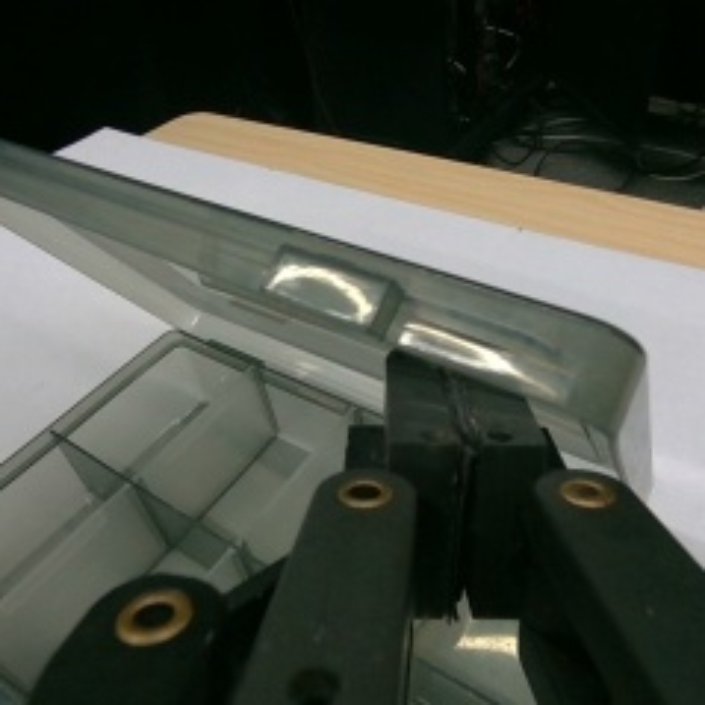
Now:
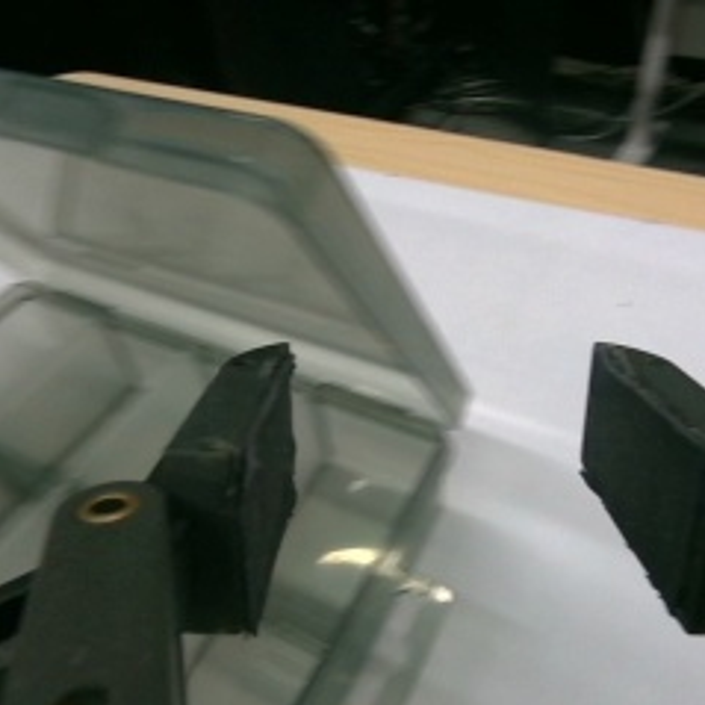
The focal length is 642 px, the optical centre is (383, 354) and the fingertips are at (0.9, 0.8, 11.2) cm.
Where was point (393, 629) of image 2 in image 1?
out of view
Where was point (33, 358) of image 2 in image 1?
[185, 405]
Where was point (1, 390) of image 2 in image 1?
[156, 436]
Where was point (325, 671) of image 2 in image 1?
out of view
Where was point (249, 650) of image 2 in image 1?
out of view
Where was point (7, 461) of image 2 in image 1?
[160, 507]
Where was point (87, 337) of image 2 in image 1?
[239, 388]
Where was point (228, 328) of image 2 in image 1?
[378, 390]
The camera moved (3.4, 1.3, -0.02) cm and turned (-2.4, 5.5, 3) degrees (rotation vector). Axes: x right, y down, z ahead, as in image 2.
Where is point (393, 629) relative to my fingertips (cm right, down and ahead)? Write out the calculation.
Same point in image 1: out of view, so can't triangulate
Depth ≈ 15.6 cm
Right of the camera = (x − centre x) × depth ÷ focal length = (393 − 383) × 15.6 ÷ 642 = 0.2 cm
Down from the camera = (y − centre y) × depth ÷ focal length = (629 − 354) × 15.6 ÷ 642 = 6.7 cm
Offset = (right, down, depth) − fingertips = (0.2, 6.7, 15.6) − (0.9, 0.8, 11.2) = (-0.7, 5.9, 4.4) cm
Between the fingers? no
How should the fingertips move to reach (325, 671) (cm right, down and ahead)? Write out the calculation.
Same point in image 1: out of view, so can't triangulate
Depth ≈ 14.8 cm
Right of the camera = (x − centre x) × depth ÷ focal length = (325 − 383) × 14.8 ÷ 642 = -1.3 cm
Down from the camera = (y − centre y) × depth ÷ focal length = (671 − 354) × 14.8 ÷ 642 = 7.3 cm
Offset = (right, down, depth) − fingertips = (-1.3, 7.3, 14.8) − (0.9, 0.8, 11.2) = (-2.2, 6.5, 3.6) cm
Between the fingers? no
